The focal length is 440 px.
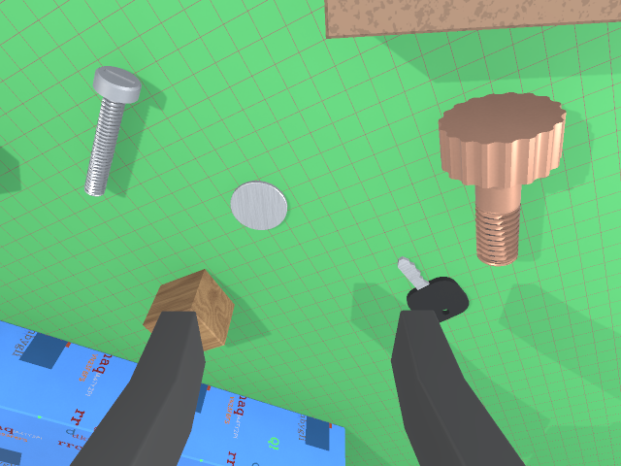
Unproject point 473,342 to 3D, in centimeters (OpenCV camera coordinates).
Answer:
(8.8, 5.9, 24.1)

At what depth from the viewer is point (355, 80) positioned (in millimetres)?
159

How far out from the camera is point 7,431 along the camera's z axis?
232 mm

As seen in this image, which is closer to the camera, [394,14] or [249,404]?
[394,14]

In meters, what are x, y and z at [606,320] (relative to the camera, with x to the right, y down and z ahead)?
(0.152, 0.045, 0.227)

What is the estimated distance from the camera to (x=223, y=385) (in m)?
0.28

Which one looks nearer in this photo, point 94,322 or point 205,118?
point 205,118

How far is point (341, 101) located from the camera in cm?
16.4

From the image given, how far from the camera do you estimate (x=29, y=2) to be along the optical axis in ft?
0.49

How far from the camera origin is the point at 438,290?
8.48 inches

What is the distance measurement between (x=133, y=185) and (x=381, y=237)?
11.1 centimetres

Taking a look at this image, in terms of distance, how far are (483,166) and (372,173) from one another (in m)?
0.05

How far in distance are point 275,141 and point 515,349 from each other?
0.18 m

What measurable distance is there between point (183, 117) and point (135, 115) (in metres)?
0.02

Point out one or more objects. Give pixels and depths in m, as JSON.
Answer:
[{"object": "coin", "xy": [258, 205], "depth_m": 0.191}, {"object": "bolt", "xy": [501, 157], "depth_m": 0.135}, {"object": "box", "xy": [87, 382], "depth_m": 0.244}, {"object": "key", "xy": [433, 293], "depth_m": 0.217}, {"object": "cube", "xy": [198, 299], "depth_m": 0.203}]

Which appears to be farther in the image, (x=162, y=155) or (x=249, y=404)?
(x=249, y=404)

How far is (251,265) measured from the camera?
0.21 meters

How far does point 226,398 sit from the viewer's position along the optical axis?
27.5 cm
